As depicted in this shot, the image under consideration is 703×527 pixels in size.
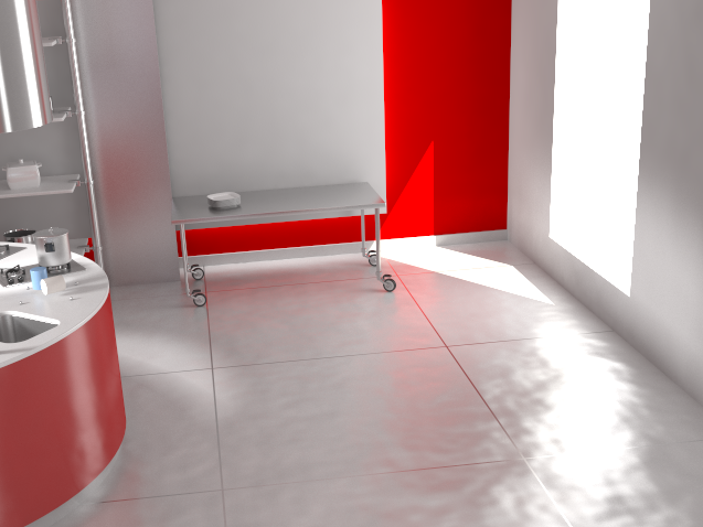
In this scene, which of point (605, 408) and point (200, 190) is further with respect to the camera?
point (200, 190)

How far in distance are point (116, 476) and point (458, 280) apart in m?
3.51

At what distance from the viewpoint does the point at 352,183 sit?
306 inches

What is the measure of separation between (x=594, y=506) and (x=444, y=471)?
2.39 feet

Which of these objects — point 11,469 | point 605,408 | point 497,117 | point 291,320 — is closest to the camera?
point 11,469

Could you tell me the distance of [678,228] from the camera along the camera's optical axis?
18.1ft

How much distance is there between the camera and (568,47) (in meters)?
7.10

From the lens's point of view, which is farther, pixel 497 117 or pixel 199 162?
pixel 497 117

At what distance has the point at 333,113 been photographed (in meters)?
7.66

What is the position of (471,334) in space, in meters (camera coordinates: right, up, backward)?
(0.79, -0.47, -6.48)

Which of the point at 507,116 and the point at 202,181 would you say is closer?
the point at 202,181

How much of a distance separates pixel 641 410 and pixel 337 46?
144 inches

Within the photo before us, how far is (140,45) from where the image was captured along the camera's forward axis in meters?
7.20

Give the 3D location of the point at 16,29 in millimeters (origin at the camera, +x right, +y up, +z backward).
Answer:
(-1666, 1165, -4823)

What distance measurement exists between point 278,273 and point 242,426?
2675mm

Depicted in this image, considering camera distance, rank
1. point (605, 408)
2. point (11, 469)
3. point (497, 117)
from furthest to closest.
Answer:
point (497, 117), point (605, 408), point (11, 469)

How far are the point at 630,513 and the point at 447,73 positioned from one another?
4.52 m

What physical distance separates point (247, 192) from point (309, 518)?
146 inches

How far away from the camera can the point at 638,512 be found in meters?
4.40

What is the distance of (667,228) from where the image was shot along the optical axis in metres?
5.64

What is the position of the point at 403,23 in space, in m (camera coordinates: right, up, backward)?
(0.40, 1.88, -7.85)

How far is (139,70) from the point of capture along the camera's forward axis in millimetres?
7253

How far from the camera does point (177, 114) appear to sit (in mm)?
7461
